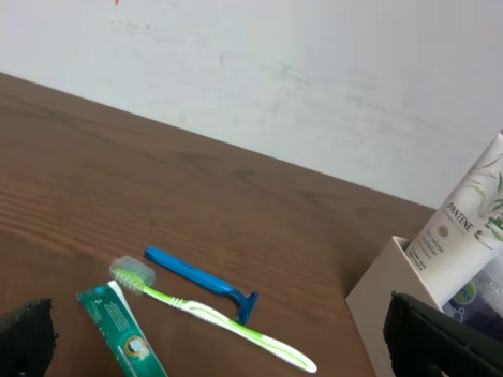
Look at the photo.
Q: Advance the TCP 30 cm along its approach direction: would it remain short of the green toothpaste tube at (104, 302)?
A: Nope
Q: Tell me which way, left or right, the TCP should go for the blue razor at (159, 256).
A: Left
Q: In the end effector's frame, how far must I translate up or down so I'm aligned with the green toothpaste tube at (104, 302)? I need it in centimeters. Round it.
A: Down: 12 cm
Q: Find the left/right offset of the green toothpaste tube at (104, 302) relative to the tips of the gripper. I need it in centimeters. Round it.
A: Left: 8 cm
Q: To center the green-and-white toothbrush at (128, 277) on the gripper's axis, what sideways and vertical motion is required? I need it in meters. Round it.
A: Left: 0.07 m and down: 0.12 m
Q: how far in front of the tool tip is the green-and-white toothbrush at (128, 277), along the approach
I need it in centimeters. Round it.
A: About 16 cm
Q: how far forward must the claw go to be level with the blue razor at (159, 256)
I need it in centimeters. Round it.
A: About 20 cm
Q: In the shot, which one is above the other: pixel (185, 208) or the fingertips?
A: Pixel (185, 208)
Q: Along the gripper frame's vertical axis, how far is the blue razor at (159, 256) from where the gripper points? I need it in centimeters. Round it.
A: Down: 13 cm
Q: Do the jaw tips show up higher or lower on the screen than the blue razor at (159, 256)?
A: Lower
